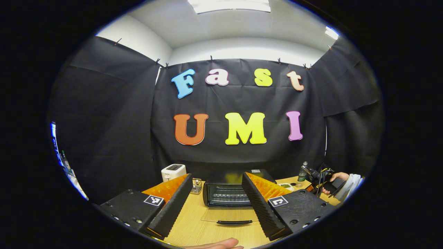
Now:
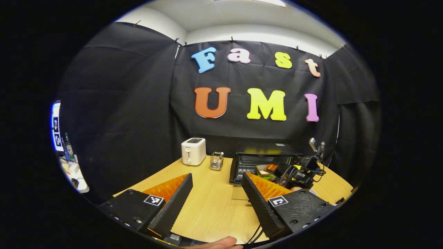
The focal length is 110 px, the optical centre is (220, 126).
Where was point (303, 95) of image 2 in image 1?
[284, 114]
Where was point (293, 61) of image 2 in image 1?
[274, 77]
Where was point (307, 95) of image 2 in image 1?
[289, 113]
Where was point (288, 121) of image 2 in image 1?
[268, 143]
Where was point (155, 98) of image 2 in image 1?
[137, 125]
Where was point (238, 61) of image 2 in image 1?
[216, 84]
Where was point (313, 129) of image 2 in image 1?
[297, 147]
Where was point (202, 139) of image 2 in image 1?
[182, 166]
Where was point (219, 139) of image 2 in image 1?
[199, 165]
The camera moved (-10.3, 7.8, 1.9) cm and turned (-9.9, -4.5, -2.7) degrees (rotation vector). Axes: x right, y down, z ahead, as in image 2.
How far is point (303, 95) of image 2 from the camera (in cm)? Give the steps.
In image 1: (284, 114)
Lens distortion: too large to triangulate
Depth ≈ 72.2 cm
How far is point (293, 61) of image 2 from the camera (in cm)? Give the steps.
In image 1: (274, 77)
Lens distortion: too large to triangulate
Depth ≈ 73.6 cm
